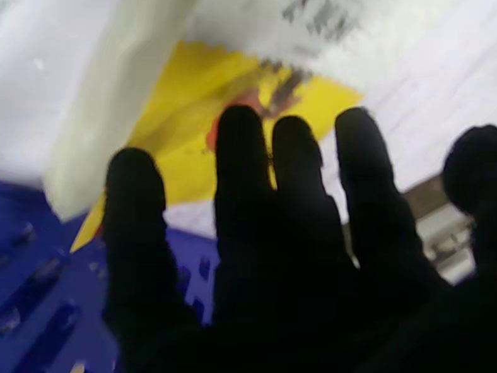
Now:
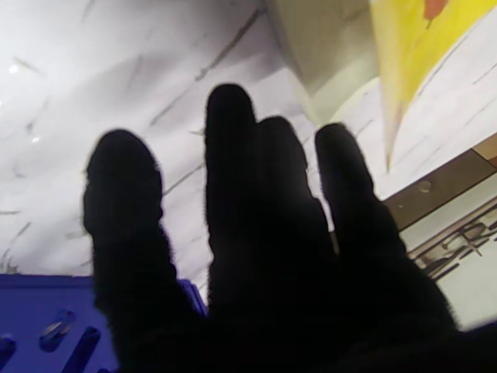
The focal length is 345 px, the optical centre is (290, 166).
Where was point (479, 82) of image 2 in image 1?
[491, 89]
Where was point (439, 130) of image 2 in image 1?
[453, 129]
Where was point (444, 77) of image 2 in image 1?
[464, 82]
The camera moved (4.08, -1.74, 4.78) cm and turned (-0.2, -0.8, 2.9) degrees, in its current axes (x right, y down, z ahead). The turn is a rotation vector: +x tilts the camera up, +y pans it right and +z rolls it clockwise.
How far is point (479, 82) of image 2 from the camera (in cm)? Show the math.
Same point in image 1: (491, 89)
Lens distortion: small
With the camera's turn undone = (491, 89) rotated by (0.2, 0.8, -2.9) degrees = (493, 77)
Disparity in x = 493 - 479 = 14 px
Pixels from centre = 493 - 290 = 203 px
Depth = (focal length * move right - pixels from centre * move ahead) / disparity = (345 * 4.08 - 203 * 4.78) / 14 = (1407.6 - 970.34) / 14 = 437.26 / 14 = 31.2 cm
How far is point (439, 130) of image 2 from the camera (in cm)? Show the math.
Same point in image 1: (453, 129)
Lens distortion: small
With the camera's turn undone = (453, 129) rotated by (0.2, 0.8, -2.9) degrees = (457, 119)
Disparity in x = 457 - 439 = 18 px
Pixels from centre = 457 - 290 = 167 px
Depth = (focal length * move right - pixels from centre * move ahead) / disparity = (345 * 4.08 - 167 * 4.78) / 18 = (1407.6 - 798.26) / 18 = 609.34 / 18 = 33.9 cm
